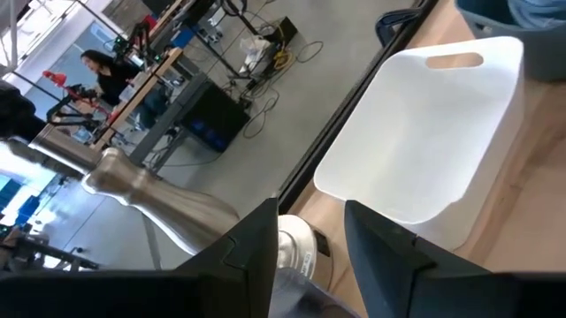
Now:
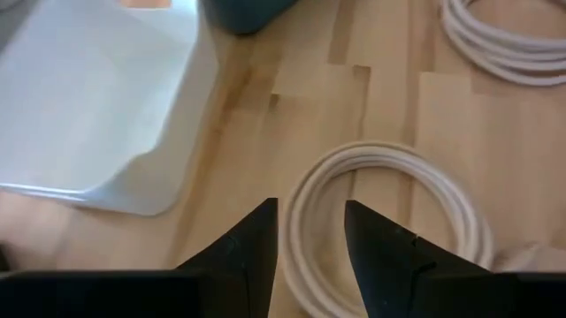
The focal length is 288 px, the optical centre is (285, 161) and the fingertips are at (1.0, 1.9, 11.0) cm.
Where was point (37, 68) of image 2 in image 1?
[367, 120]
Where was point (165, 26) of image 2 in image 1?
[470, 81]
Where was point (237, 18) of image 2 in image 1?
[551, 67]
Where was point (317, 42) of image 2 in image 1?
out of view
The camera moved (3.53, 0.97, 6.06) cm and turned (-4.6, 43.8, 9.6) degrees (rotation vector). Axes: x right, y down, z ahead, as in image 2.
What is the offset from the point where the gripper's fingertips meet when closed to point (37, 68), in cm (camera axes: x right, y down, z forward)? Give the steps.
Match in image 1: (367, 120)
Lens distortion: small
With the camera's turn undone = (367, 120) rotated by (4.6, -43.8, -9.6) degrees = (121, 96)
Shift in x = 121 - 37 = 84 px
Pixels from centre = 121 - 285 = -164 px
Depth = (focal length * move right - pixels from centre * move ahead) / shift = (288 * 3.53 - (-164) * 6.06) / 84 = (1016.64 - (-993.84)) / 84 = 2010.48 / 84 = 23.9 cm
Right of the camera: about -20.9 cm
Down from the camera: about -7.9 cm
Offset = (right, down, depth) - fingertips = (-20.9, -7.9, 23.9) - (1.0, 1.9, 11.0) = (-21.9, -9.8, 12.9) cm
Between the fingers? no
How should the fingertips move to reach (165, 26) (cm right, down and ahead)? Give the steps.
Match in image 1: (470, 81)
Lens distortion: small
With the camera's turn undone = (470, 81) rotated by (4.6, -43.8, -9.6) degrees = (215, 58)
Shift in x = 215 - 165 = 50 px
Pixels from centre = 215 - 285 = -70 px
Depth = (focal length * move right - pixels from centre * move ahead) / shift = (288 * 3.53 - (-70) * 6.06) / 50 = (1016.64 - (-424.2)) / 50 = 1440.84 / 50 = 28.8 cm
Right of the camera: about -12.1 cm
Down from the camera: about -13.7 cm
Offset = (right, down, depth) - fingertips = (-12.1, -13.7, 28.8) - (1.0, 1.9, 11.0) = (-13.1, -15.6, 17.8) cm
Between the fingers? no
